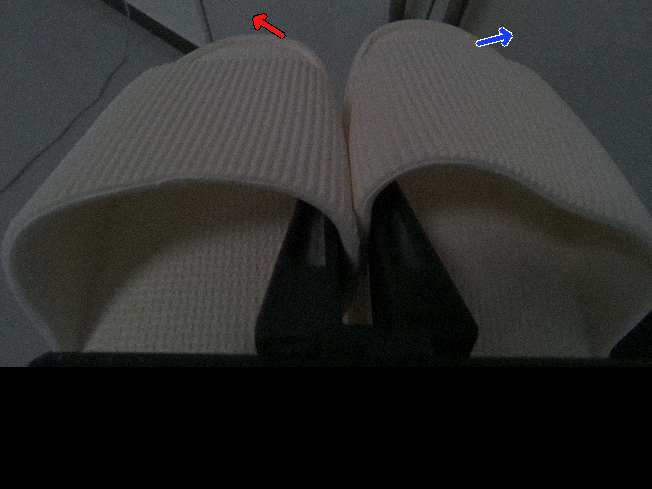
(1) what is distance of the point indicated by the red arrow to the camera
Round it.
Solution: 56 cm
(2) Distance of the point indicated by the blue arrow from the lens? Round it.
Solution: 36 cm
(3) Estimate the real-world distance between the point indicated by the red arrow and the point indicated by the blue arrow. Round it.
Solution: 39 cm
